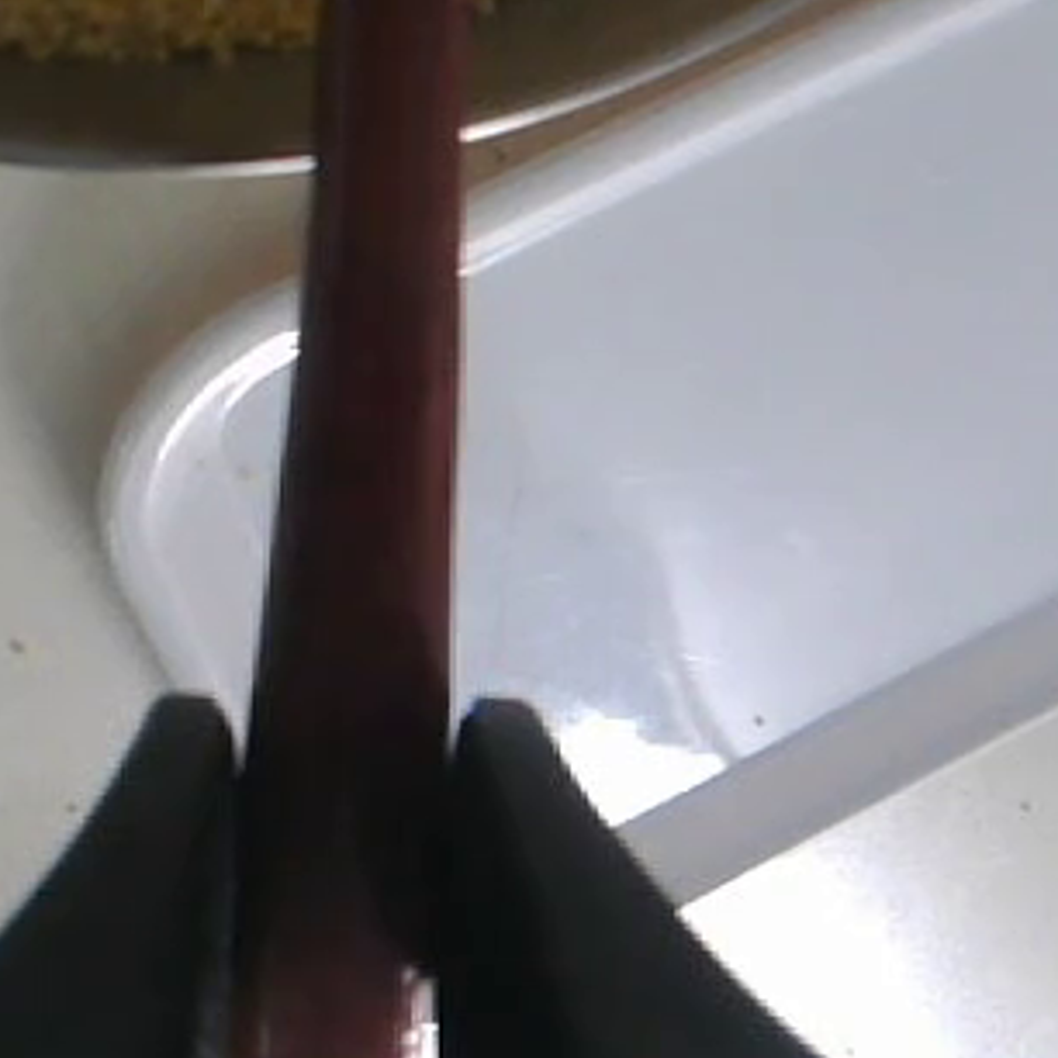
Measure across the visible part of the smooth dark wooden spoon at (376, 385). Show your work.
True span ≈ 1.0 cm
Edge pixels: (294, 380), (456, 390)
Span in pixels = sqrt((456 - 294)^2 + (390 - 380)^2) = 162 px
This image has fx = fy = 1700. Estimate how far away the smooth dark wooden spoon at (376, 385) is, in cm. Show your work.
Depth = focal length * true span / span in pixels = 1700 * 1.0 / 162 = 10.5 cm
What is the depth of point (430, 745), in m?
0.110
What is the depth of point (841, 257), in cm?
25.5
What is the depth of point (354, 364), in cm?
10.7
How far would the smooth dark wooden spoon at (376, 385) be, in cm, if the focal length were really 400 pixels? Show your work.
Depth = focal length * true span / span in pixels = 400 * 1.0 / 162 = 2.5 cm
